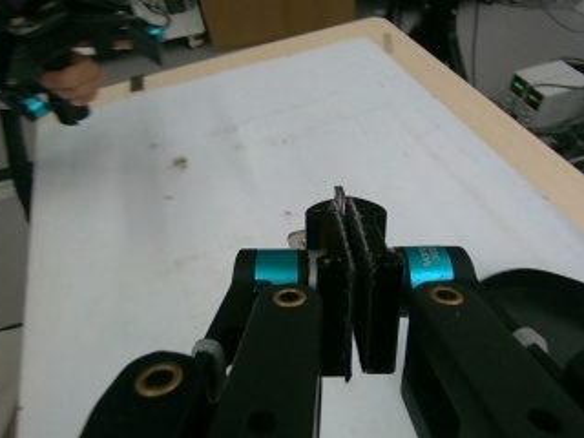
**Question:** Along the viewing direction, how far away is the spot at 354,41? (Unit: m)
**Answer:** 0.626

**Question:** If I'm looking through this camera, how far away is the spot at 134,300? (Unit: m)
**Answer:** 0.360

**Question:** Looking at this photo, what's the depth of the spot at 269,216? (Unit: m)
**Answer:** 0.409

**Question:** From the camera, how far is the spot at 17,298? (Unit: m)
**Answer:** 1.313

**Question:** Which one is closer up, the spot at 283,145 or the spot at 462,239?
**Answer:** spot at 462,239

